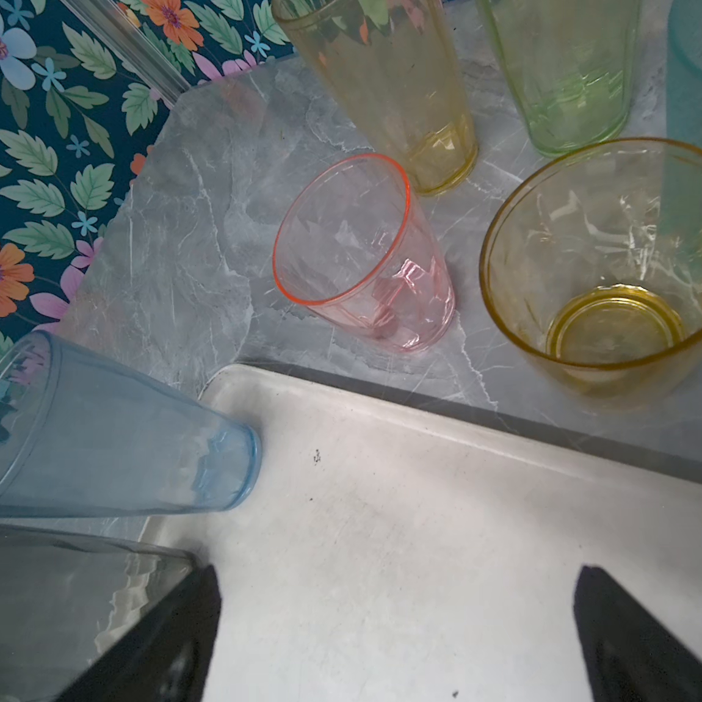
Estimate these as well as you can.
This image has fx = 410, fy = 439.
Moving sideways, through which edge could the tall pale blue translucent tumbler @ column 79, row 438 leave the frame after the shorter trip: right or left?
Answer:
left
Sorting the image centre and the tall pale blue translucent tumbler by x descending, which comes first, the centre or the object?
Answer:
the centre
